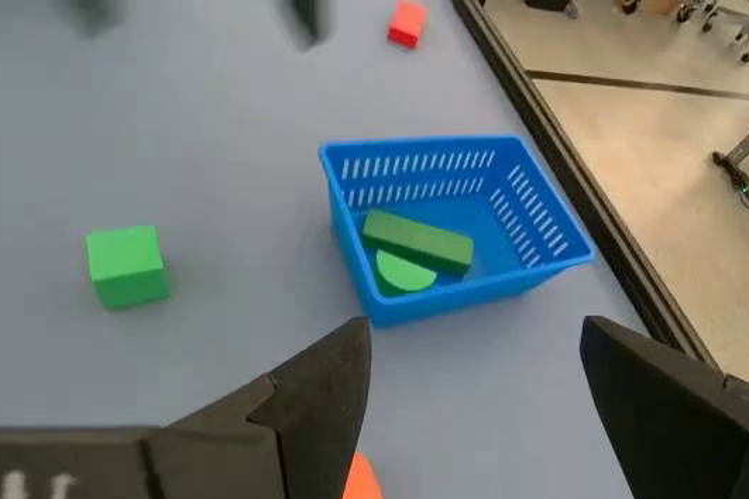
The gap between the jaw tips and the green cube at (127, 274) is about 0.189 metres.
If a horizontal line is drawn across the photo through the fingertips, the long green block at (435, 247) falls above it.
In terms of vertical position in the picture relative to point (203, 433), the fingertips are further up.
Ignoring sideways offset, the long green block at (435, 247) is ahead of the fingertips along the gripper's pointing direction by 0.190 metres.
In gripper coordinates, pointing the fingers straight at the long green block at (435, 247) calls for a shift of 0.009 metres to the left and 0.045 metres down.
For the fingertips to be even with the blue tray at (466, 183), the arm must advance 0.243 metres.
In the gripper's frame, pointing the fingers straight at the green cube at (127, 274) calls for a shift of 0.156 metres to the left and 0.028 metres down.
